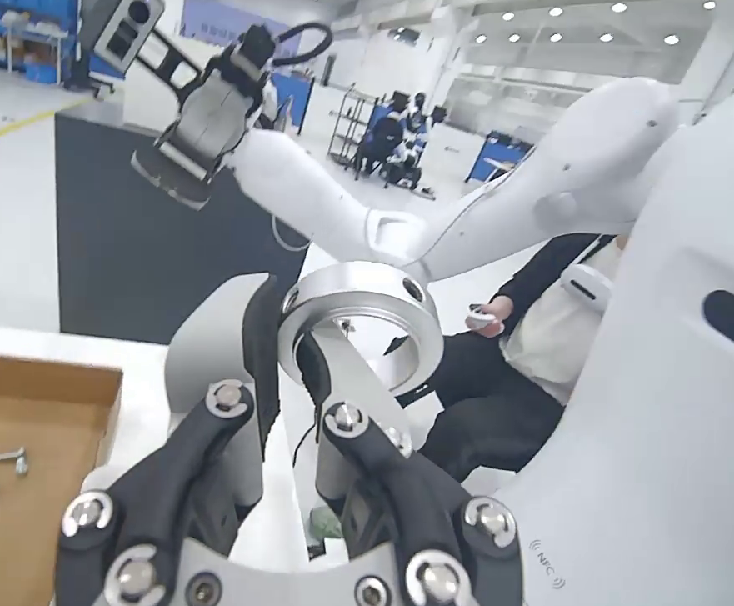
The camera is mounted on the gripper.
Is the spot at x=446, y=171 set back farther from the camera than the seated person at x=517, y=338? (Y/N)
Y.
